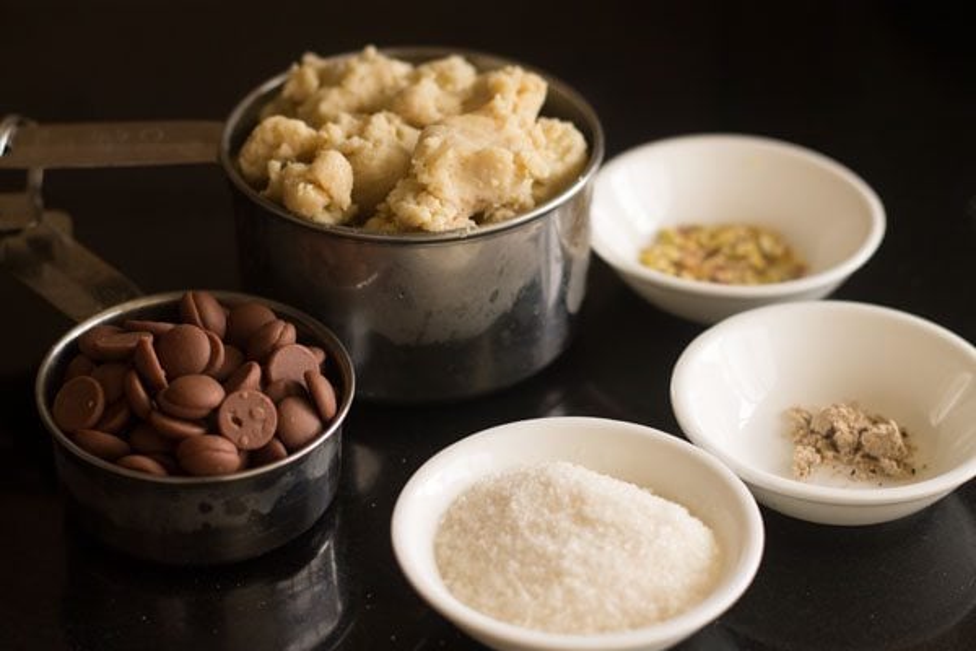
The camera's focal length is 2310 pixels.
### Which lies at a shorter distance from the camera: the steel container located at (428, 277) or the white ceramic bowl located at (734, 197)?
The closer one is the steel container.

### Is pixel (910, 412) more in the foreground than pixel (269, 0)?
Yes

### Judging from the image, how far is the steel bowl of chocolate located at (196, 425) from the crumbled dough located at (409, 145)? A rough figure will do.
approx 10 centimetres

